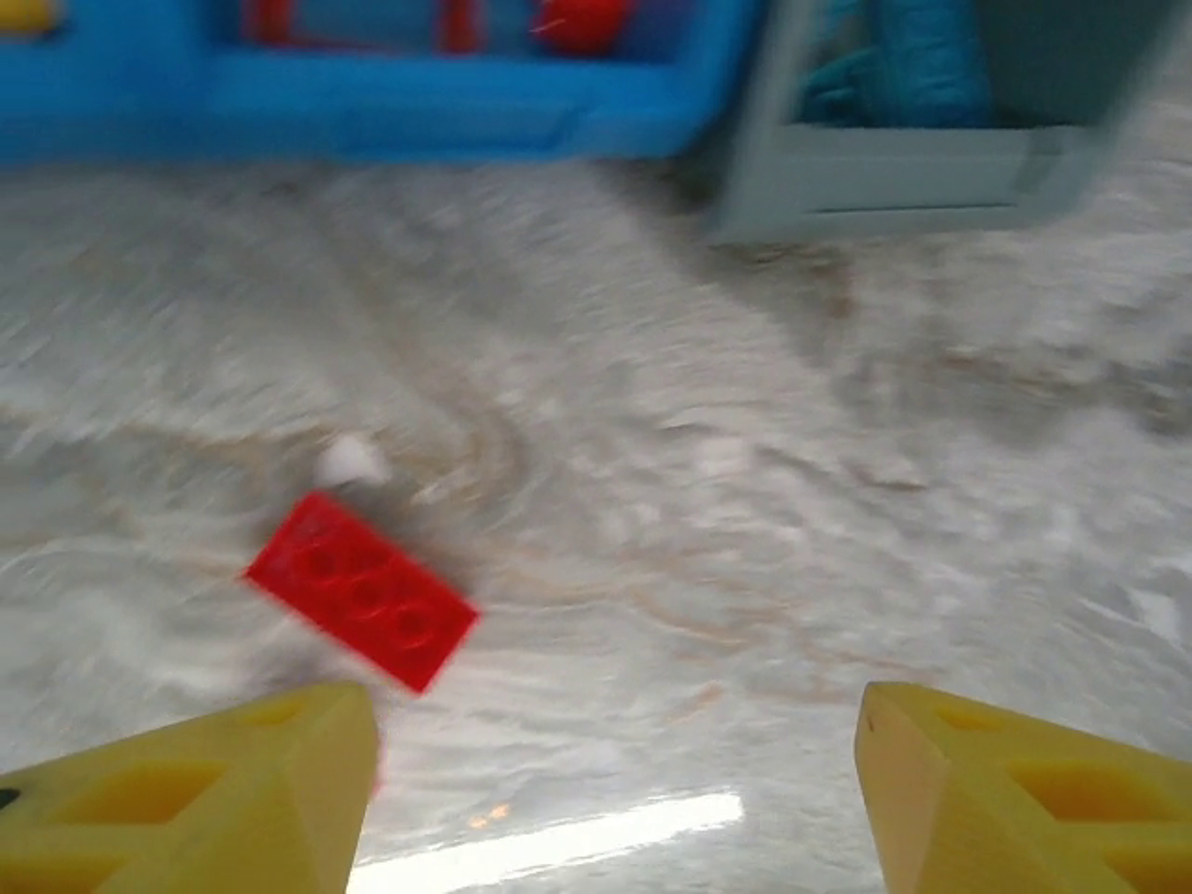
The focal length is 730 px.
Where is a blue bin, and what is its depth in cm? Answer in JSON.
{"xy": [142, 79], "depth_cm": 17.2}
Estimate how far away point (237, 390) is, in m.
0.23
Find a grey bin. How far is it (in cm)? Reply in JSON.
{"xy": [1070, 64], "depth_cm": 26.2}
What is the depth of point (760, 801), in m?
0.27
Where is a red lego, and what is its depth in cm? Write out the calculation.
Location: (328, 567)
Endpoints: (280, 531), (448, 654)
Apparent size = √((448 − 280)² + (654 − 531)²) = 208 px
Real size ≈ 6.1 cm
Distance from the camera = focal length × real size / apparent size = 730 × 6.1 / 208 = 21.4 cm
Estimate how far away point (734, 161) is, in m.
0.22
